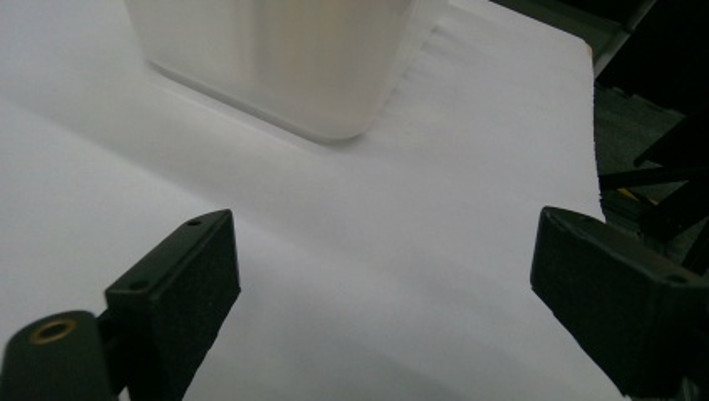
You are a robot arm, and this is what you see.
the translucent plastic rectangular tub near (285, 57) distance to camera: 0.15 m.
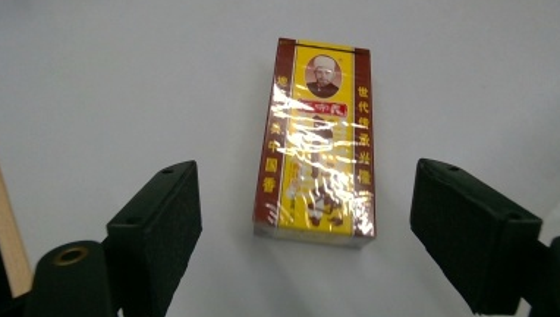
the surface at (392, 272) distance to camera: 0.17 m.
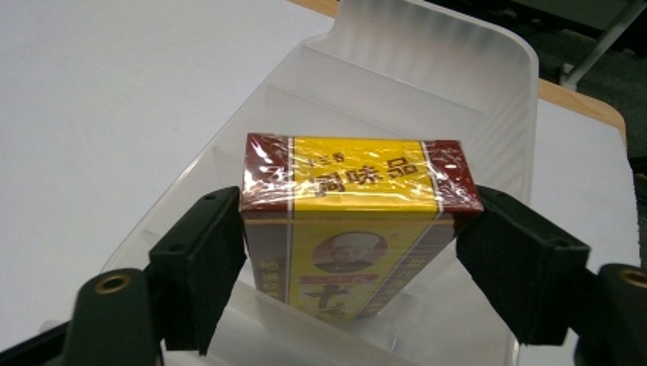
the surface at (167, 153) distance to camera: 0.23 m.
